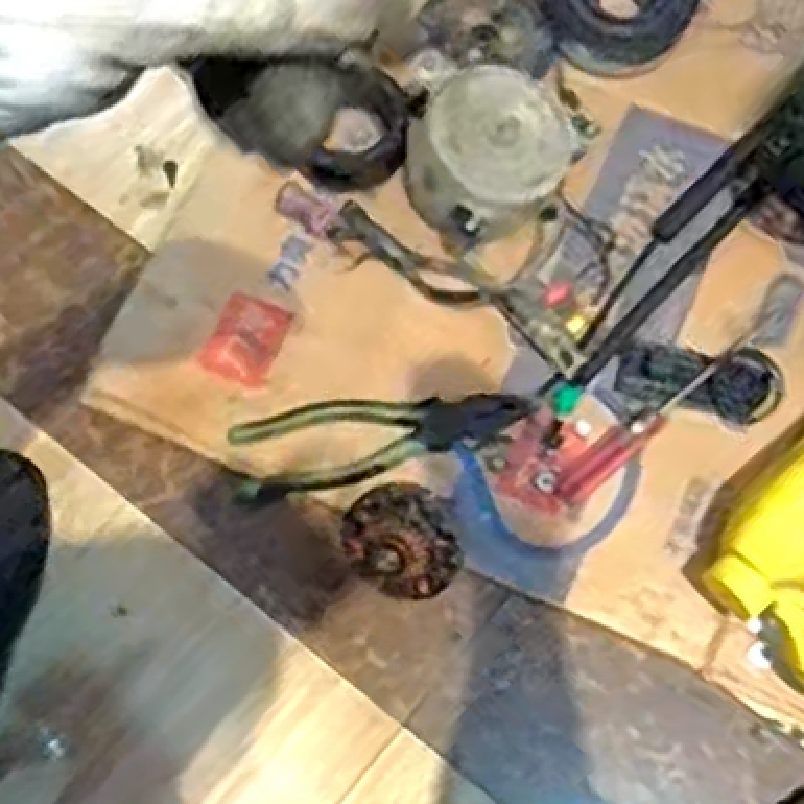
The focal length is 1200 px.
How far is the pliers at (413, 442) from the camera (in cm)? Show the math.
Edges: (233, 444), (525, 396)
True size across the line of sight ≈ 19.8 cm
Size in pixels = √((525 − 233)² + (444 − 396)²) = 296 px
Distance = focal length × true size ÷ size in pixels = 1200 × 19.8 ÷ 296 = 80.3 cm
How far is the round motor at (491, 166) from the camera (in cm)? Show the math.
Edges: (491, 63), (491, 242)
True size across the line of sight ≈ 12.2 cm
Size in pixels = 242 − 63 = 179 px
Distance = focal length × true size ÷ size in pixels = 1200 × 12.2 ÷ 179 = 81.8 cm
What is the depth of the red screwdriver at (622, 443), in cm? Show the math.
Edges: (551, 487), (782, 380)
True size across the line of sight ≈ 17.1 cm
Size in pixels = √((782 − 551)² + (487 − 380)²) = 255 px
Distance = focal length × true size ÷ size in pixels = 1200 × 17.1 ÷ 255 = 80.5 cm
